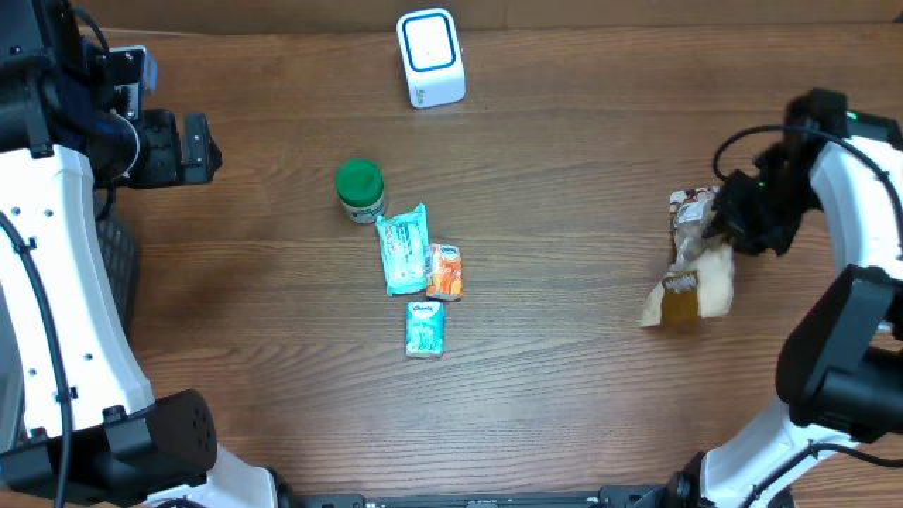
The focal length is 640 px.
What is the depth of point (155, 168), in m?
0.580
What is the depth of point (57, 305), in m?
0.396
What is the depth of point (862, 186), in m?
0.538
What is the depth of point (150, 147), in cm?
57.8
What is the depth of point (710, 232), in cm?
80.5
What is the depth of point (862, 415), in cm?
48.8
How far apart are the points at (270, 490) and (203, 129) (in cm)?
37.3
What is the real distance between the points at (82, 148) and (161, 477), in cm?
23.6
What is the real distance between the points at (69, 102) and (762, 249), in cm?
72.6
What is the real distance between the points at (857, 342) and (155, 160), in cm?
59.1
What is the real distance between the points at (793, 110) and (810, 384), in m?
0.367
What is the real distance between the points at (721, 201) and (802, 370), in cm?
30.9
